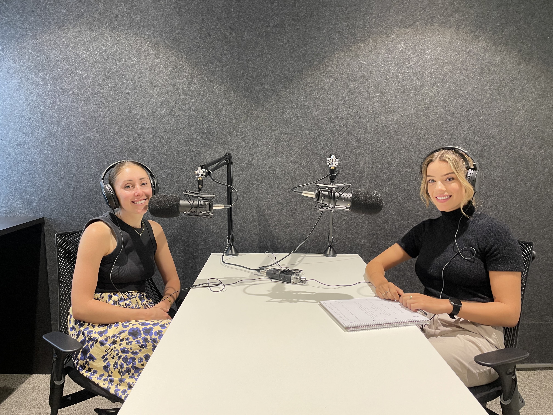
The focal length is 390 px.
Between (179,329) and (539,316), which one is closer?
(179,329)

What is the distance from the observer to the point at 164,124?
206 centimetres

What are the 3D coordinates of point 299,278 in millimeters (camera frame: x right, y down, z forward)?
(89, 272, 1492)

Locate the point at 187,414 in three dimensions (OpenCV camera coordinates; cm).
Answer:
(-16, 38, 70)

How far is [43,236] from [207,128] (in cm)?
107

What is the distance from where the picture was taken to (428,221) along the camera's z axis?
160cm

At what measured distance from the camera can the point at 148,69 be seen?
2.03m

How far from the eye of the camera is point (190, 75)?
204 cm

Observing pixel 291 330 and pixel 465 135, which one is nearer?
pixel 291 330

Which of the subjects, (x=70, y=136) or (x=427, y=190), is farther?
(x=70, y=136)

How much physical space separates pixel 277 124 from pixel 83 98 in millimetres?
1031

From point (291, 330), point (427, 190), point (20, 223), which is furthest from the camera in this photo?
point (20, 223)

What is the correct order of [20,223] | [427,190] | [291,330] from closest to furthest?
1. [291,330]
2. [427,190]
3. [20,223]

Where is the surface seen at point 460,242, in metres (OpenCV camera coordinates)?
(0.67, 0.13, 1.40)

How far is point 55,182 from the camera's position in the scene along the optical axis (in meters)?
2.08

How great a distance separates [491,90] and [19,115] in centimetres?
249

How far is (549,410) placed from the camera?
184 centimetres

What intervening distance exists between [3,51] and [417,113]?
86.1 inches

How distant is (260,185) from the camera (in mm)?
2113

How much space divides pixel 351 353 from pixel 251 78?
1548mm

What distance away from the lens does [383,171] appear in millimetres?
2094

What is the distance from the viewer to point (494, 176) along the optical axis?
6.82 feet

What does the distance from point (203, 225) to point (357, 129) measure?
99 centimetres
